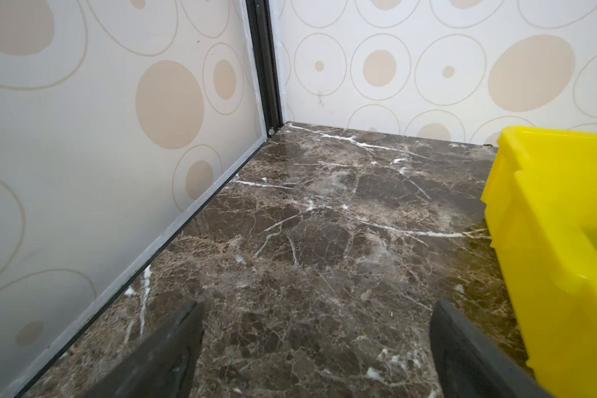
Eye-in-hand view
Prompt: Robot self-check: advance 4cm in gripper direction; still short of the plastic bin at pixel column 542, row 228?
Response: Yep

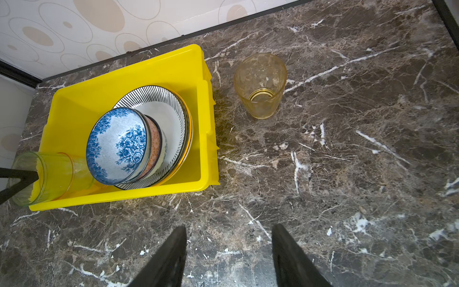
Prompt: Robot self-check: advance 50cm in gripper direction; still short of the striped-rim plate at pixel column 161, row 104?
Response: Nope

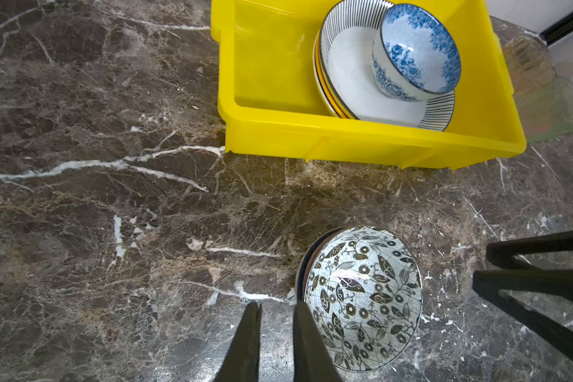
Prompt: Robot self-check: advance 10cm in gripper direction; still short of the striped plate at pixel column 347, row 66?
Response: Yep

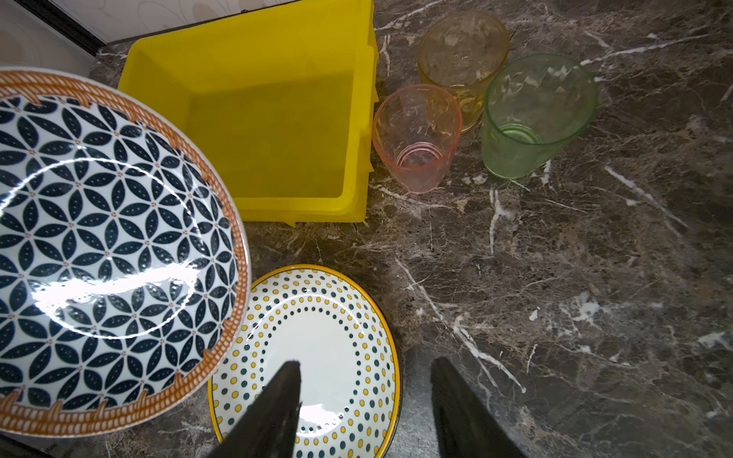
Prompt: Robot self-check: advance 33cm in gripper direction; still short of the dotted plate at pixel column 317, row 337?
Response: Nope

